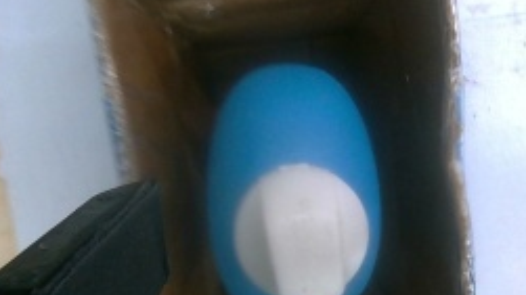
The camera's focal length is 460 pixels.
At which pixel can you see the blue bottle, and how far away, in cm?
[290, 141], 12.3 centimeters
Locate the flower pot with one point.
not visible
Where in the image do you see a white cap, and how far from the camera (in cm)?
[300, 241], 10.8 centimeters
